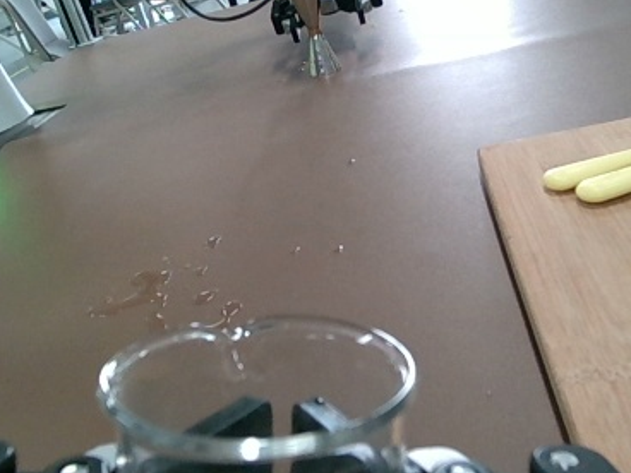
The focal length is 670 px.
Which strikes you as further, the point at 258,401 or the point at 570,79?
the point at 570,79

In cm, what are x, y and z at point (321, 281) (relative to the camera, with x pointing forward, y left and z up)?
(41.1, -0.4, -2.7)

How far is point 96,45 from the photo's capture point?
4.977 feet

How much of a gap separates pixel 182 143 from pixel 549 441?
21.12 inches

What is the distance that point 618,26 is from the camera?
0.673 m

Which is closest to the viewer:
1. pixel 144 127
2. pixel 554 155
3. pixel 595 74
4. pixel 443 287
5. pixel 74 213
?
pixel 443 287

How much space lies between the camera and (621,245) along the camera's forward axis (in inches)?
12.92

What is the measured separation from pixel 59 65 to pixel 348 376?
138.7cm

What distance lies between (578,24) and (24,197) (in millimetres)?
628

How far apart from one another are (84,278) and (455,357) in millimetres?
296

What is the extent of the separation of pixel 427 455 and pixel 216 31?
1.227 m

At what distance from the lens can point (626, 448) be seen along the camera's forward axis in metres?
0.233

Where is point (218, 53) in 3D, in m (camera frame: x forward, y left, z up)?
(1.073, 0.159, 0.301)

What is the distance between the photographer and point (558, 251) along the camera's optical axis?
0.339 meters

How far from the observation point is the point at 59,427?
0.357 metres

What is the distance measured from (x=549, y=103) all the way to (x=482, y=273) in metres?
0.244

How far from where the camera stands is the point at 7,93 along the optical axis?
938 millimetres

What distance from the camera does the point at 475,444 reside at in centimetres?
27.6

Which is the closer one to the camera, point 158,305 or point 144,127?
point 158,305

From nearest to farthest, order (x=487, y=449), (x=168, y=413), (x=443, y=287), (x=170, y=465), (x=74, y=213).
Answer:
(x=170, y=465)
(x=168, y=413)
(x=487, y=449)
(x=443, y=287)
(x=74, y=213)

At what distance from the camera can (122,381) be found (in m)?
0.143

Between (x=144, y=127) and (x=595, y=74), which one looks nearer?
(x=595, y=74)

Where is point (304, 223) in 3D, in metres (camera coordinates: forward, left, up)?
(0.482, 0.008, 0.010)
